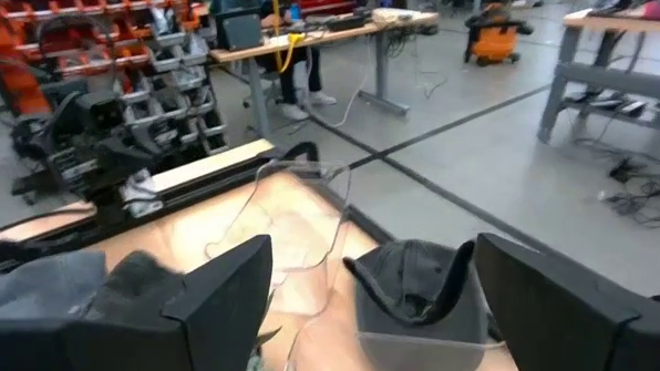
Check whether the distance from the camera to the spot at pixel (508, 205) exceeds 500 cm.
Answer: no
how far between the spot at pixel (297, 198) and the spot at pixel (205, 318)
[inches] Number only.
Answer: 27.1
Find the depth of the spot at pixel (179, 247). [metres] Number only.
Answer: 0.652
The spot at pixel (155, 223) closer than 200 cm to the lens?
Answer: yes
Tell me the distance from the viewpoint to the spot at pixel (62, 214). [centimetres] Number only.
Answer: 76.5
